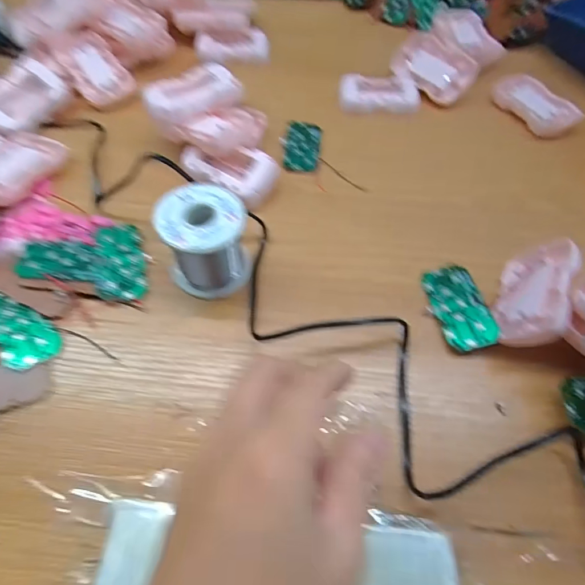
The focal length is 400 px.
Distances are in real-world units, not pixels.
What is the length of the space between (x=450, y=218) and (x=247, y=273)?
0.652 feet

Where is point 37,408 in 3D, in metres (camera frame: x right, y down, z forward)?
(-0.173, 0.079, 0.274)

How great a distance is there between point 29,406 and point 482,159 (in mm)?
455

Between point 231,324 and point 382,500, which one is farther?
point 231,324

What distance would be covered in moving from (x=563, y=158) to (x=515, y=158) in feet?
0.165

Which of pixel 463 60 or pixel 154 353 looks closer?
pixel 154 353

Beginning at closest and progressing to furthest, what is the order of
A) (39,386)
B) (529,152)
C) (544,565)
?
(544,565)
(39,386)
(529,152)

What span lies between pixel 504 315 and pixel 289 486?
24.7 cm

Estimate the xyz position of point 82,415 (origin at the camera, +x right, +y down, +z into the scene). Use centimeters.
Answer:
(-14.2, 8.4, 27.4)

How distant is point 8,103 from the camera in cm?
40.3

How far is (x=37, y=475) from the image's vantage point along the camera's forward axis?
25.4 cm

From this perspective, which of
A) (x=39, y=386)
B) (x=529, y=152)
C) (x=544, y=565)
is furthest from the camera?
(x=529, y=152)

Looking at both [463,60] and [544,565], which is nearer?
[544,565]

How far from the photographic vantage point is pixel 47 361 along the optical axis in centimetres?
29.0

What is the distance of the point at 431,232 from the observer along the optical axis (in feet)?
1.207

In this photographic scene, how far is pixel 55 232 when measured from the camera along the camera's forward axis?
1.138 feet

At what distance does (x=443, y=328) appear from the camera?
0.311 metres

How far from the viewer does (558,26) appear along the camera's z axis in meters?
0.516

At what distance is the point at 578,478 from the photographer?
0.254 metres

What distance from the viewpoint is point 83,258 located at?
0.328 metres

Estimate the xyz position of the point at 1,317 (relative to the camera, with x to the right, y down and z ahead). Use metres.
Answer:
(-0.217, 0.018, 0.301)

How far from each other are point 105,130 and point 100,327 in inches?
9.01

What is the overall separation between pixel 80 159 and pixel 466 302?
376 mm
